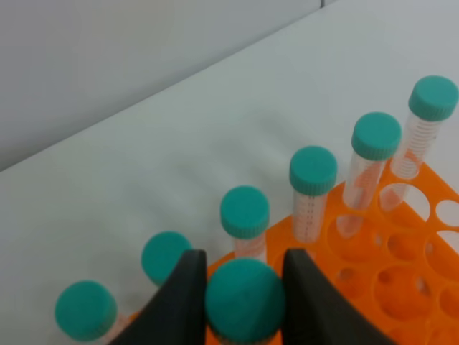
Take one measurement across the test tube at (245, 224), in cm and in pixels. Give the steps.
Actual size ≈ 2.0 cm
Endpoints: (221, 224), (267, 224)
Apparent size = 267 − 221 = 46 px
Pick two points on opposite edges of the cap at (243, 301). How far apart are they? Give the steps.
Actual size ≈ 1.9 cm
Endpoints: (205, 301), (285, 301)
Apparent size = 285 − 205 = 80 px
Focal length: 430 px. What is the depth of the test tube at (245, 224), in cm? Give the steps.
Distance = focal length × actual size / apparent size = 430 × 2.0 / 46 = 18.7 cm
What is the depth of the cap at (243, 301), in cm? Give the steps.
Distance = focal length × actual size / apparent size = 430 × 1.9 / 80 = 10.2 cm
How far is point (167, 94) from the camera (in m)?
0.41
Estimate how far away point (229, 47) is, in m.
0.43
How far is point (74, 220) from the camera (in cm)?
34.1
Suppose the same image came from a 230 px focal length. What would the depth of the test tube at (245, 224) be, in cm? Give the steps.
Distance = focal length × actual size / apparent size = 230 × 2.0 / 46 = 10.0 cm
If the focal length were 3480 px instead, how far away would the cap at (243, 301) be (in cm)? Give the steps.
Distance = focal length × actual size / apparent size = 3480 × 1.9 / 80 = 82.7 cm
